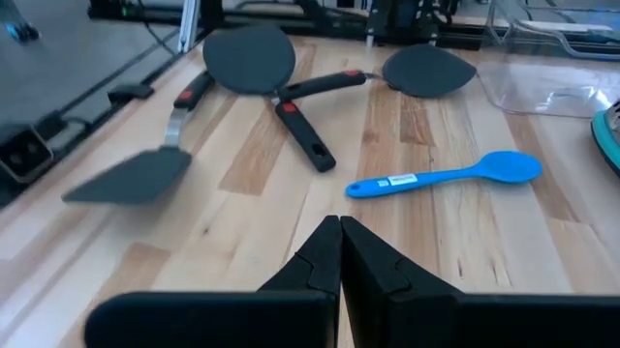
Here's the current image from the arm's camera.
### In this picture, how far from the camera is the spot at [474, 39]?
Close to 0.543 meters.

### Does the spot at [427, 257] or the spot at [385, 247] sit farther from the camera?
I'd go with the spot at [427, 257].

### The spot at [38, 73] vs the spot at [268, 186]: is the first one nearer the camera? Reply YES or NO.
NO

